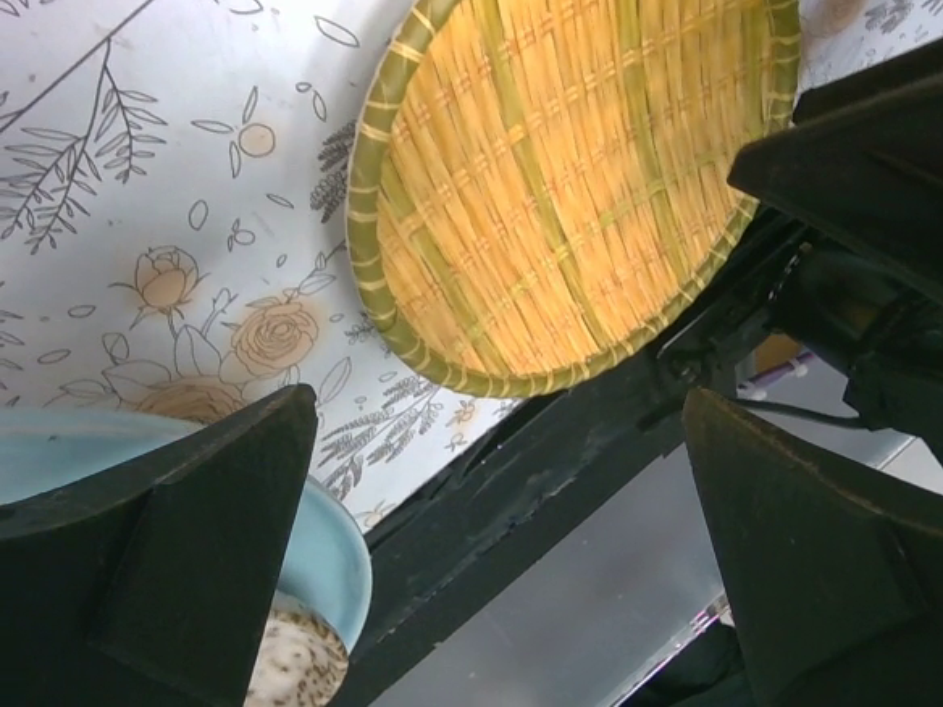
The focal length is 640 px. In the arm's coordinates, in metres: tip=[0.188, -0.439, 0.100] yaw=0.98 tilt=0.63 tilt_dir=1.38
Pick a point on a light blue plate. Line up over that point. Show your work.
Light blue plate: at (52, 447)
Going straight down, the gripper lands at: (390, 287)
Gap right in the picture ≈ -0.088 m
Gap up in the picture ≈ 0.006 m (measured in the arm's xy plane; from this camera angle, the point appears below the landing spot)
Picture right, in the arm's axes = (cos(yaw), sin(yaw)) = (cos(0.98), sin(0.98)) = (0.557, 0.830)
Picture up, in the arm's axes = (-sin(yaw), cos(yaw)) = (-0.830, 0.557)
Move = gap right × picture right + gap up × picture up = -0.088 × (0.557, 0.830) + 0.006 × (-0.830, 0.557) = (-0.054, -0.070) m
New position = tip + move = (0.188, -0.439) + (-0.054, -0.070) = (0.134, -0.509) m
Length of the move = √((-0.054)² + (-0.070)²) = 0.088 m
Already lined up (within 0.02 m)? 0.088 ≥ 0.02, so no
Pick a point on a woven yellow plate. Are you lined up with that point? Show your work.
Woven yellow plate: at (569, 94)
Going straight down, the gripper lands at: (390, 287)
Gap right in the picture ≈ 0.070 m
Gap up in the picture ≈ 0.042 m
Picture right, in the arm's axes = (cos(yaw), sin(yaw)) = (cos(0.98), sin(0.98)) = (0.557, 0.830)
Picture up, in the arm's axes = (-sin(yaw), cos(yaw)) = (-0.830, 0.557)
Move = gap right × picture right + gap up × picture up = 0.070 × (0.557, 0.830) + 0.042 × (-0.830, 0.557) = (0.004, 0.081) m
New position = tip + move = (0.188, -0.439) + (0.004, 0.081) = (0.192, -0.358) m
Length of the move = √(0.004² + 0.081²) = 0.081 m
Lined up (within 0.02 m)? 0.081 ≥ 0.02, so no
